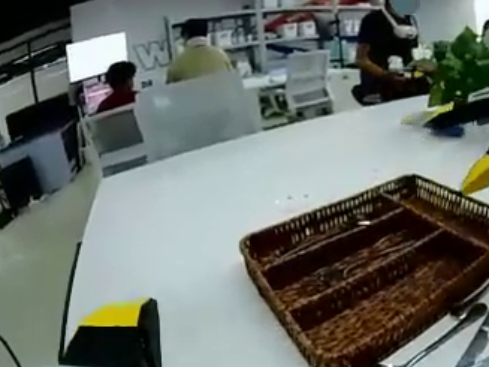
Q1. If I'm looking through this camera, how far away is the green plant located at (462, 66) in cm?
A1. 63.3 cm

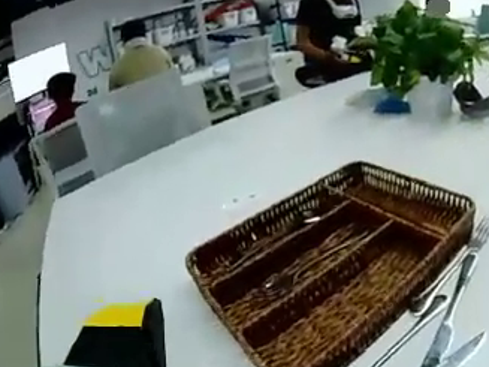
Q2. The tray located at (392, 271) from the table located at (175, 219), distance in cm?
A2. 44.2 cm

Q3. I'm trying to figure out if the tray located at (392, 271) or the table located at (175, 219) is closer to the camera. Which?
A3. The tray

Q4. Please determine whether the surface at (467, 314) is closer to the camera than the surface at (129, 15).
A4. Yes

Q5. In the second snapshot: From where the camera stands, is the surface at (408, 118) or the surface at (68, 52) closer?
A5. The surface at (408, 118)

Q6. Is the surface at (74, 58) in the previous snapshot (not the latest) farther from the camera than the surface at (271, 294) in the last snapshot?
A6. Yes

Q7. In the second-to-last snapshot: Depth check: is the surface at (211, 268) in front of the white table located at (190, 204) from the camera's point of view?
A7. Yes

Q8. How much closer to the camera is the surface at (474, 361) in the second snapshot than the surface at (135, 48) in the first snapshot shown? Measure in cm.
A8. 470.1 cm

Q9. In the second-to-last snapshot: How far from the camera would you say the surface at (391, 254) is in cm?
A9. 41.4 cm

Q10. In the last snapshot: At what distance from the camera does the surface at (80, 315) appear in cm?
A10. 45.9 cm

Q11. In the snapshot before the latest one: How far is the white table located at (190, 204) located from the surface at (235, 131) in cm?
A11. 56.4 cm

